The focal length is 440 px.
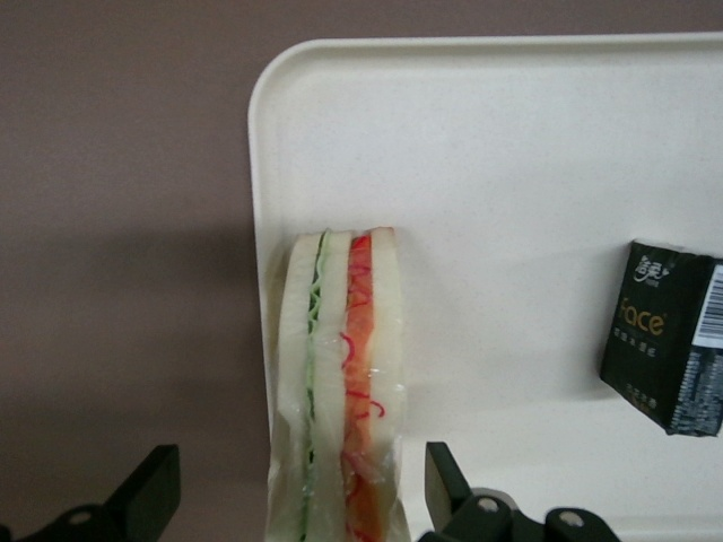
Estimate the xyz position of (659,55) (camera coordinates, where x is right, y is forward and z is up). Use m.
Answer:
(0.137, 0.203, 0.103)

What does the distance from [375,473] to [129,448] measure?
0.166 meters

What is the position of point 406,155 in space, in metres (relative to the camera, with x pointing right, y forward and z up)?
(0.020, 0.210, 0.058)

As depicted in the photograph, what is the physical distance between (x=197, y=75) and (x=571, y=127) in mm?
179

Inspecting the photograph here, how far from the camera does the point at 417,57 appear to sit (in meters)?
0.202

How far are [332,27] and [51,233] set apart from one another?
0.558 ft

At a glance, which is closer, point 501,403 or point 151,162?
point 151,162

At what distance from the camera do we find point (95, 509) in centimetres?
10.0

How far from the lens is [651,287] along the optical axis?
193 millimetres

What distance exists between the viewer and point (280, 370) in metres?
0.154

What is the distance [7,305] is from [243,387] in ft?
0.416

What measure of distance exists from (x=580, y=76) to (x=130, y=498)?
239 millimetres

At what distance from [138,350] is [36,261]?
67mm

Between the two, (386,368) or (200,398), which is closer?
(386,368)

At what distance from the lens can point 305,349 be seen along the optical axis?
0.503 ft

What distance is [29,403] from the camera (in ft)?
0.763

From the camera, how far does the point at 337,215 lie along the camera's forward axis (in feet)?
0.706

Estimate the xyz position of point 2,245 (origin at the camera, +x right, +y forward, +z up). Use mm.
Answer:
(-181, 218, 16)

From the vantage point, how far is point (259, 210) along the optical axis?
0.209 meters

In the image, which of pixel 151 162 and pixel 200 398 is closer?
pixel 151 162

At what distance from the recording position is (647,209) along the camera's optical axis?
0.216 metres
